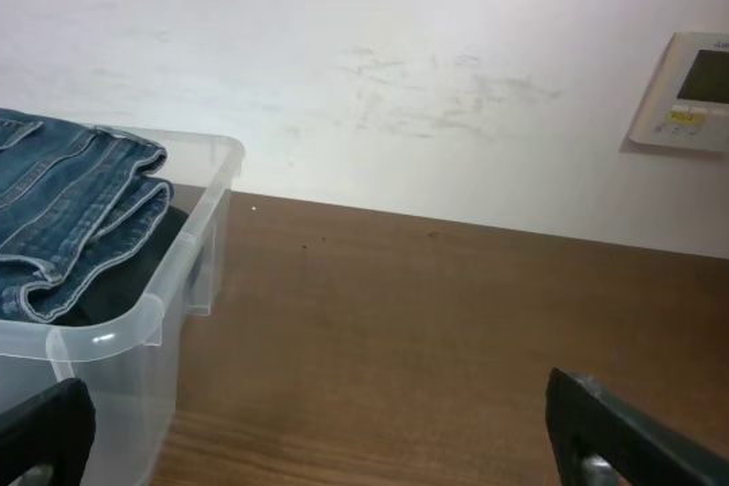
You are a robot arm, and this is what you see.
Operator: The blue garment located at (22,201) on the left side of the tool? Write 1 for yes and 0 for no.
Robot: 1
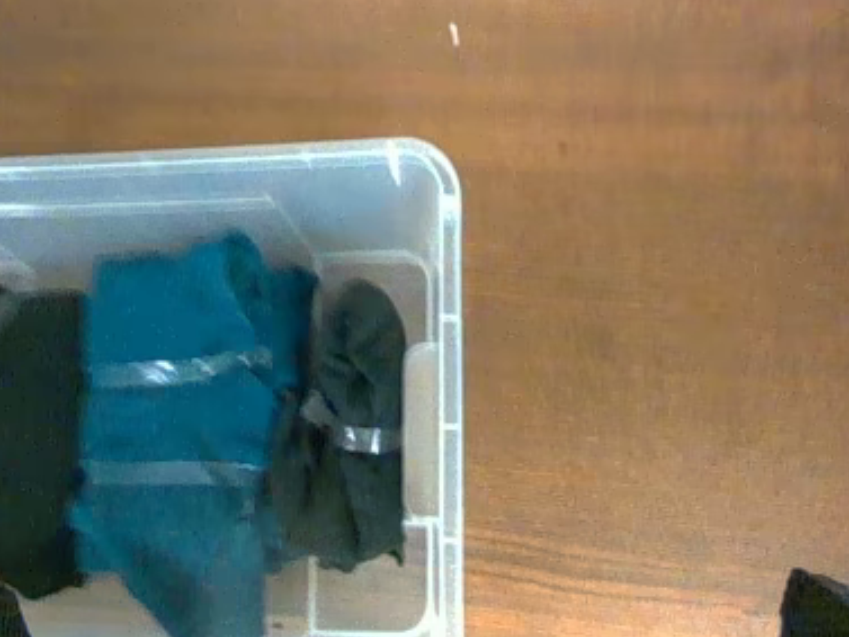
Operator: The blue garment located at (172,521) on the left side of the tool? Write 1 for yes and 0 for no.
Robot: 1
